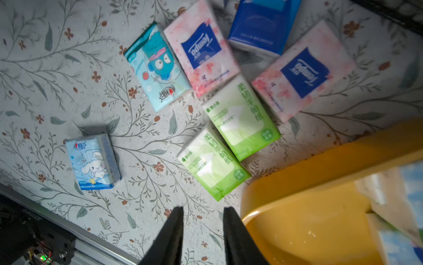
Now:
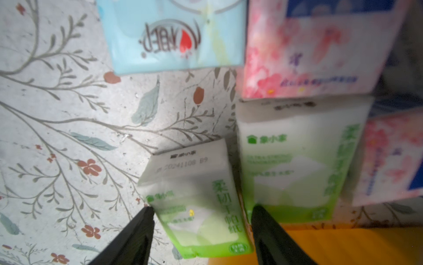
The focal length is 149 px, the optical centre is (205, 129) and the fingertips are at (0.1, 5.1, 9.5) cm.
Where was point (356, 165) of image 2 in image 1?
[263, 99]
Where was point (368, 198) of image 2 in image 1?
[284, 112]
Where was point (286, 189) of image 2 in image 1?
[238, 127]
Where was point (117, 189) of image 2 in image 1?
[173, 176]
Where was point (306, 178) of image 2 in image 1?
[241, 116]
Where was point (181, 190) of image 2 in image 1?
[194, 148]
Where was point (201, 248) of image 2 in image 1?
[219, 183]
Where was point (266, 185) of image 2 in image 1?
[228, 129]
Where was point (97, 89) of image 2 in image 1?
[153, 126]
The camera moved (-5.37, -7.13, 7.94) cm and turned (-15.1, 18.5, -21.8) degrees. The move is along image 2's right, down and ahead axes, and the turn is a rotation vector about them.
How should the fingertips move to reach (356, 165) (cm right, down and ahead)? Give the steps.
Same point in image 1: (263, 99)
Lens distortion: small
With the camera's turn undone = (263, 99) rotated by (15.1, -18.5, 21.8) degrees = (229, 75)
Disparity in x = 229 - 356 = -127 px
Pixels from centre = 229 - 205 = 24 px
Depth = (focal length × move right - pixels from centre × move ahead) / disparity = (149 × (-5.37) - 24 × 7.94) / (-127) = (-800.13 - 190.56) / (-127) = -990.69 / (-127) = 7.8 cm
Right of the camera ≈ 8.0 cm
Down from the camera ≈ 1.7 cm
From the fingertips = (right, down, depth) - fingertips = (8.0, 1.7, 7.8) - (0.1, 5.1, 9.5) = (7.9, -3.4, -1.7) cm
If I closed now, would that point be between the fingertips? no
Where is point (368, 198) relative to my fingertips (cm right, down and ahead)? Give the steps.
Same point in image 1: (284, 112)
Lens distortion: small
With the camera's turn undone = (284, 112) rotated by (15.1, -18.5, 21.8) degrees = (240, 96)
Disparity in x = 240 - 368 = -128 px
Pixels from centre = 240 - 205 = 35 px
Depth = (focal length × move right - pixels from centre × move ahead) / disparity = (149 × (-5.37) - 35 × 7.94) / (-128) = (-800.13 - 277.9) / (-128) = -1078.03 / (-128) = 8.4 cm
Right of the camera ≈ 9.3 cm
Down from the camera ≈ 3.7 cm
From the fingertips = (right, down, depth) - fingertips = (9.3, 3.7, 8.4) - (0.1, 5.1, 9.5) = (9.2, -1.4, -1.1) cm
If I closed now, would that point be between the fingertips? no
